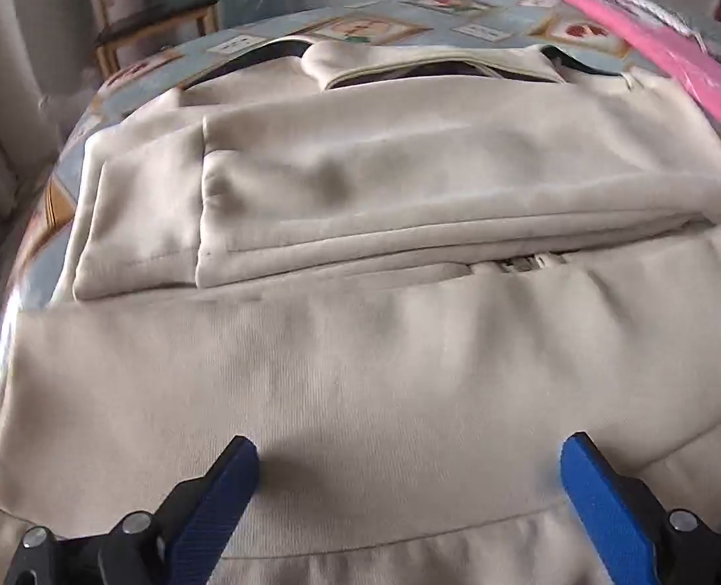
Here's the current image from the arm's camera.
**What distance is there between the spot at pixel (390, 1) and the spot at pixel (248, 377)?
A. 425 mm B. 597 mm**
B.

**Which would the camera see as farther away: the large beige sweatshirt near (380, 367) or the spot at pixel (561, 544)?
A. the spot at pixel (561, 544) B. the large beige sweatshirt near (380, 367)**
B.

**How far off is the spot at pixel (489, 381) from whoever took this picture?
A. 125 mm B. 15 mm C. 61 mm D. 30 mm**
A.

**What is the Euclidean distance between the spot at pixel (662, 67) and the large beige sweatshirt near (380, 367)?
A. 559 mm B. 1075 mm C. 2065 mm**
A.

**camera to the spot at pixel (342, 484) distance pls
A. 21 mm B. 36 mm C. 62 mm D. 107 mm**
D.

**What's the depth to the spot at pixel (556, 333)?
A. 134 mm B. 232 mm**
A.

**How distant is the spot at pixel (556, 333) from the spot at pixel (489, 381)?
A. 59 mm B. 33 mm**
B.

